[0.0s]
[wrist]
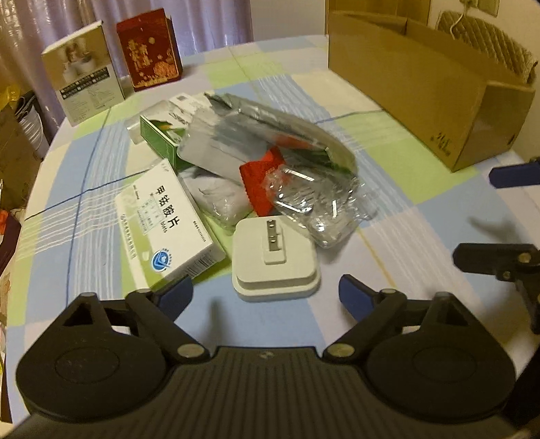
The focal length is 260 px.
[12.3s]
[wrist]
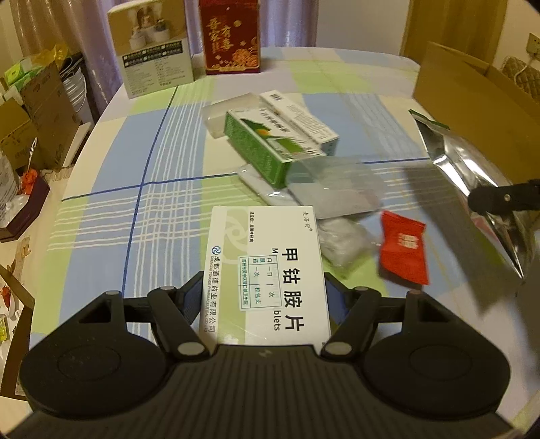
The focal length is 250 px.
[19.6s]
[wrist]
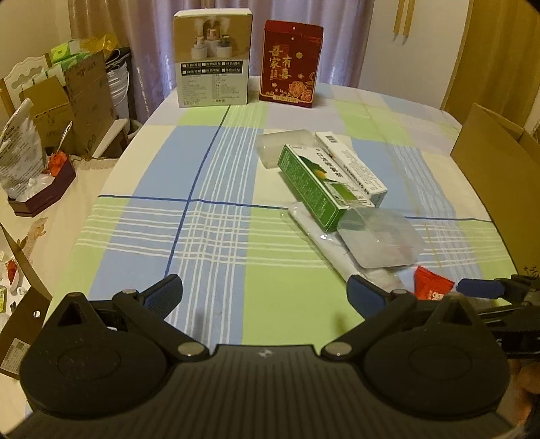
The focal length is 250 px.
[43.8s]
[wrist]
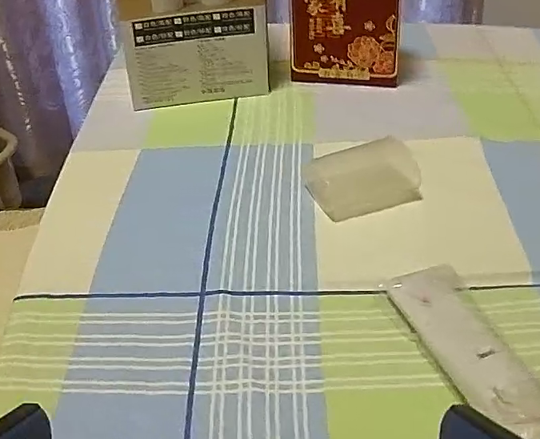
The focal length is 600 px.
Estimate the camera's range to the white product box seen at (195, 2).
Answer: 0.495m
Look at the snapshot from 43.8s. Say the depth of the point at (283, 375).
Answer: 0.314m
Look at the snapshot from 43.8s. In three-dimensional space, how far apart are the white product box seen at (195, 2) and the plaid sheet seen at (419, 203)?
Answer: 0.256m
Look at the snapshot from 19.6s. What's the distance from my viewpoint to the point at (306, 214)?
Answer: 0.256m
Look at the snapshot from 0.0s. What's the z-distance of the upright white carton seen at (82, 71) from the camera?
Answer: 0.324m
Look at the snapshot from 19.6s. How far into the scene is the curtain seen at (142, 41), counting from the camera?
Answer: 1.062m
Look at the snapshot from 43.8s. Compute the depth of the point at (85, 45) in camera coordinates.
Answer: 1.509m
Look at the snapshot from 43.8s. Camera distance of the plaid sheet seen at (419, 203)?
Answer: 0.429m
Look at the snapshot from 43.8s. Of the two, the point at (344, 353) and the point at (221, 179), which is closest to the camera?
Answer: the point at (344, 353)
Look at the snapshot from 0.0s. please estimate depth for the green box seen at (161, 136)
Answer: 0.256m
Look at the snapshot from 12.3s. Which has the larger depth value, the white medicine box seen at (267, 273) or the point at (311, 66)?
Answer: the point at (311, 66)
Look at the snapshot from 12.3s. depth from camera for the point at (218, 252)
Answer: 0.145m
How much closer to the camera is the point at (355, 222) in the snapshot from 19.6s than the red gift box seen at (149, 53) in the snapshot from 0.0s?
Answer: 0.157m
